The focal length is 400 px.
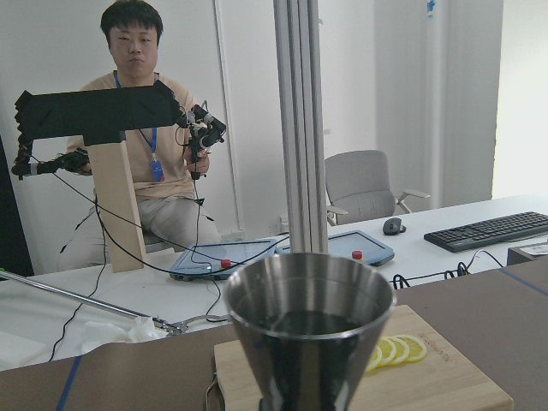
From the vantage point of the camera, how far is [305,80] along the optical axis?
604mm

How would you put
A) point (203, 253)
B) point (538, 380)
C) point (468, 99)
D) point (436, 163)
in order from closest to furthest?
point (538, 380) < point (203, 253) < point (468, 99) < point (436, 163)

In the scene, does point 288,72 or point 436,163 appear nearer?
point 288,72

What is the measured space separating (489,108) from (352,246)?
1.551 metres

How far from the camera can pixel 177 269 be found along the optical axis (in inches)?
45.46

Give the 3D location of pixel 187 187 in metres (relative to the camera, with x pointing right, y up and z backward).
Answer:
(-0.373, 0.089, -1.719)

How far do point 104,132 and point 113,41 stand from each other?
636 mm

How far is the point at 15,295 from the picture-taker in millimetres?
1134

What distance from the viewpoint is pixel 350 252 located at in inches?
45.23

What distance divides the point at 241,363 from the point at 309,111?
1.273 feet

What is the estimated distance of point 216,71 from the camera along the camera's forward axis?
7.998 feet

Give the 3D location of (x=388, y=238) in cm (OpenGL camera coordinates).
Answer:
(37.4, -10.1, -131.0)

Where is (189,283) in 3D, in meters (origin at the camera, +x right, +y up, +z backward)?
(-0.237, -0.212, -1.112)

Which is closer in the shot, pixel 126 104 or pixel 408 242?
pixel 126 104

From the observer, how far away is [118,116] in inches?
44.64

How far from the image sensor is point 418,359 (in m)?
0.537

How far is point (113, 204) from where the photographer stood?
1.192 m

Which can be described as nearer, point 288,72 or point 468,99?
point 288,72

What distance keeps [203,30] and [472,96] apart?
5.312 ft

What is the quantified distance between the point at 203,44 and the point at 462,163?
1.743 m

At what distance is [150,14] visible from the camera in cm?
154.7

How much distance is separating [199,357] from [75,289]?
0.695m

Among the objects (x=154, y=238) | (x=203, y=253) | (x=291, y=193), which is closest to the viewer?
(x=291, y=193)
